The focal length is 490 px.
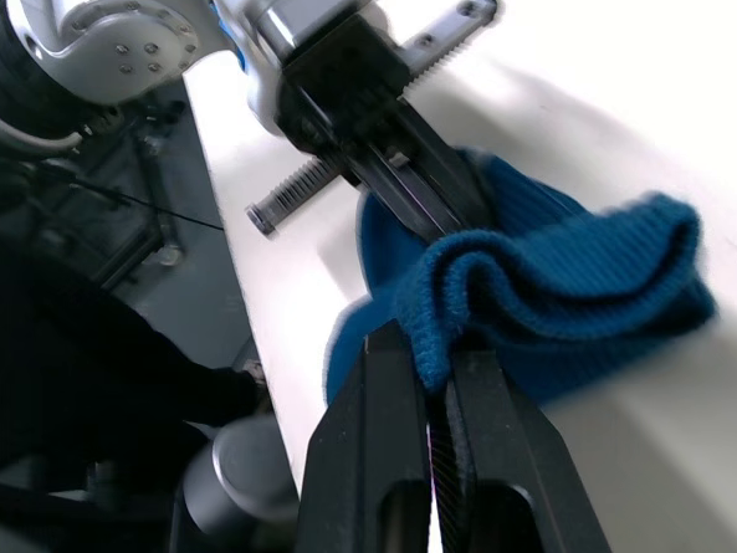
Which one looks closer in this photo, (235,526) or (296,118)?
(296,118)

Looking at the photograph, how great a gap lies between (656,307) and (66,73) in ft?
0.788

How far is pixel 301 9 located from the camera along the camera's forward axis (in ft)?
0.483

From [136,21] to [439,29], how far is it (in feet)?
0.407

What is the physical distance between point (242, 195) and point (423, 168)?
15.7 cm

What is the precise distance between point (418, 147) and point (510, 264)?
0.307 feet

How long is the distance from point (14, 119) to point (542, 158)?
0.246 meters

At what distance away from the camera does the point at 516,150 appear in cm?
20.0

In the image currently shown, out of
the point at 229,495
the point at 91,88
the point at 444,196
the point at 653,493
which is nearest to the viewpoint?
the point at 653,493

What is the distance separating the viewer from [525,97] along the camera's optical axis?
0.696 feet

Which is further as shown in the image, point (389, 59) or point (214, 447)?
point (214, 447)

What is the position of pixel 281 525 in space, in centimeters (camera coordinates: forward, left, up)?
(33.3, 6.0, -17.2)

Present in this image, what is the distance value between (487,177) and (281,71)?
3.02 inches

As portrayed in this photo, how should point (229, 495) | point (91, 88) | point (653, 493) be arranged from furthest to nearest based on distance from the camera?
point (229, 495) → point (91, 88) → point (653, 493)

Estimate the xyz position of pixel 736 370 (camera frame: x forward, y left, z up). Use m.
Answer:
(0.128, -0.100, -0.026)

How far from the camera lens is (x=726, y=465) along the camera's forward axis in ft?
0.399

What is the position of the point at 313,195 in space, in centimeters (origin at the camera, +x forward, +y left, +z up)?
(19.7, 2.2, 3.2)

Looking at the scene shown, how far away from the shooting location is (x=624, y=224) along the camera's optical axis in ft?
0.307

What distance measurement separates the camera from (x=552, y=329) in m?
0.088

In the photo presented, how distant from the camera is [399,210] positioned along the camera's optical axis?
16.7 centimetres

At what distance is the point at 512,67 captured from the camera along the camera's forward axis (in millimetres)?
225

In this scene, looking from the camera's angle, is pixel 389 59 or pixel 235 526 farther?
pixel 235 526

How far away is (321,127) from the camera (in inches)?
6.62
